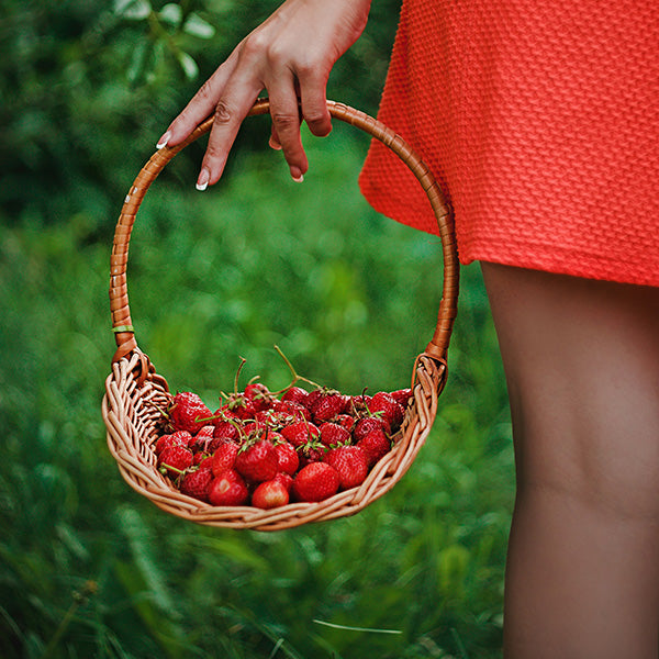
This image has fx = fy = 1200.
**Question:** open gripper how much for the ripe red strawberry at x=315, y=482?
a) 0.9 cm
b) 3.3 cm
c) 1.7 cm
**Answer:** b

**Question:** 6 cm wide hole, the strawberry at x=348, y=465 pass or not
a) Yes
b) No
**Answer:** a

**Question:** So how far away from us is the strawberry at x=348, y=465 in this picture?
a) 83.8 cm
b) 42.3 cm
**Answer:** a

**Question:** Need depth of the ripe red strawberry at x=315, y=482 from the camera.
a) 124.0 cm
b) 55.1 cm
c) 36.8 cm
d) 82.7 cm
**Answer:** d

